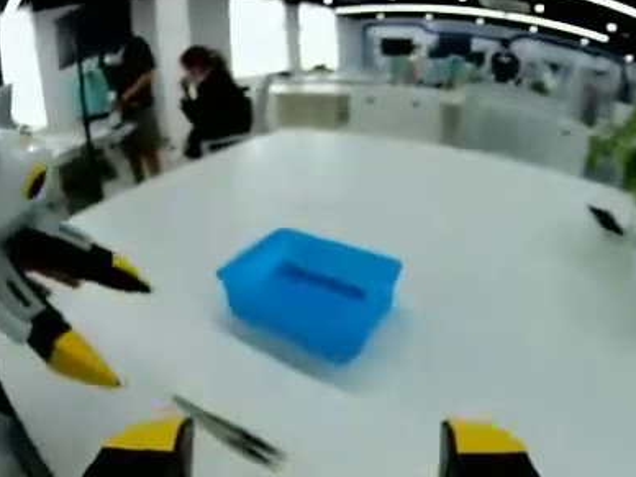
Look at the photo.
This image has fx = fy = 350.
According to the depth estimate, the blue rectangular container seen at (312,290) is 410 mm from the camera.
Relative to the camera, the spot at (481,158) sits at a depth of 909 mm.
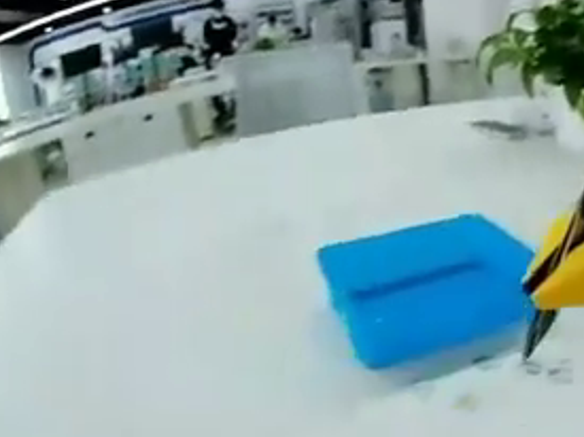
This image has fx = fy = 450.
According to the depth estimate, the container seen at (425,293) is 395 mm from the camera.
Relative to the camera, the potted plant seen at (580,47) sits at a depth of 577 mm.
